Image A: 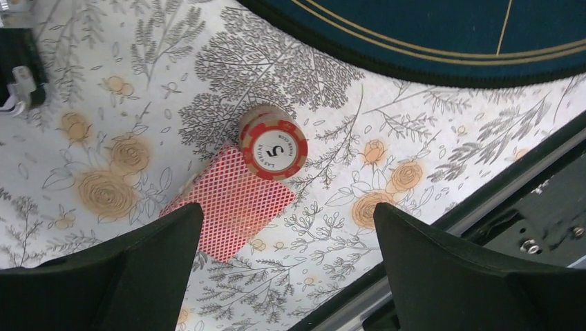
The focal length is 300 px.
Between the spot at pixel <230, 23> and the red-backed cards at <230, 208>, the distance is 12.7 cm.
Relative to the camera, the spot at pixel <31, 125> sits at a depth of 20.4 cm.
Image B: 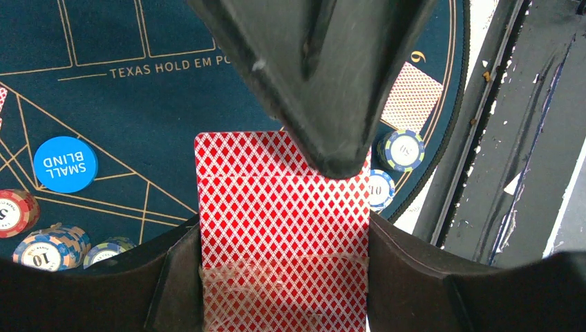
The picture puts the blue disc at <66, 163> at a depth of 25.9 cm.
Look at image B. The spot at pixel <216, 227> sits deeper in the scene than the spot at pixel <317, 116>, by 2.8 cm.
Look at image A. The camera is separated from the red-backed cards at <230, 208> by 22.4 cm.
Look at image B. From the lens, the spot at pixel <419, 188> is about 30.9 cm away.
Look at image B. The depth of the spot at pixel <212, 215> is 10.4 cm.
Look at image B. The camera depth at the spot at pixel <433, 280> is 6.4 cm.
